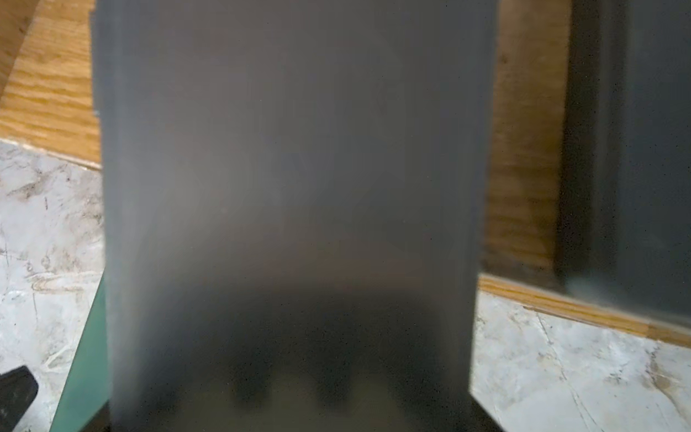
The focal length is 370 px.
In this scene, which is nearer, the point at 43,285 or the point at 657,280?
the point at 657,280

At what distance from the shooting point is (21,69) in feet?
0.38

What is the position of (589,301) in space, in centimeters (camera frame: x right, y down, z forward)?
(5.3, 1.7, 9.3)

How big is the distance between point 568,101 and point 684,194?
0.115ft

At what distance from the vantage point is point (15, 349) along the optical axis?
1.409 ft

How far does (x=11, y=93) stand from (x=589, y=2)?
0.18m

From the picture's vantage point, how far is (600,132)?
0.09 m

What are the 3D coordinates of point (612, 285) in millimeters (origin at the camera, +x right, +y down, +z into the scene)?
(50, 12, 81)

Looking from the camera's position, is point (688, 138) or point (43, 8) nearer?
point (688, 138)

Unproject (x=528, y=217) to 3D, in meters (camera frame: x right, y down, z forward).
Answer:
(0.046, 0.000, 0.103)

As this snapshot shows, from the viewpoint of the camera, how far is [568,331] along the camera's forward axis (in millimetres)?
410

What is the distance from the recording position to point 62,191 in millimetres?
454

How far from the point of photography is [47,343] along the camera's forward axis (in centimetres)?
42.9

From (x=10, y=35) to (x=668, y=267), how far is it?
0.640 ft

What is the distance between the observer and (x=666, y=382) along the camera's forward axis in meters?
0.40

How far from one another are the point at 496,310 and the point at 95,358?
1.437 ft

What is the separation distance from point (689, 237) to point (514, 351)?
1.202ft

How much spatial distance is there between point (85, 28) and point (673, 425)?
1.733ft

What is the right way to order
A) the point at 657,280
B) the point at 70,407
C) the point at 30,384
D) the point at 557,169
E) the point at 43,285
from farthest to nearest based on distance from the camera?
the point at 43,285 → the point at 70,407 → the point at 30,384 → the point at 557,169 → the point at 657,280

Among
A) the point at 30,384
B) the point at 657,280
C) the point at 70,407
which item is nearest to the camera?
the point at 657,280

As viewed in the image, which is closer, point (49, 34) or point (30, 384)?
point (49, 34)

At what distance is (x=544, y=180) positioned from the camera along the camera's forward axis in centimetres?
10.4

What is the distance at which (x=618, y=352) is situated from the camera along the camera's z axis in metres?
0.41
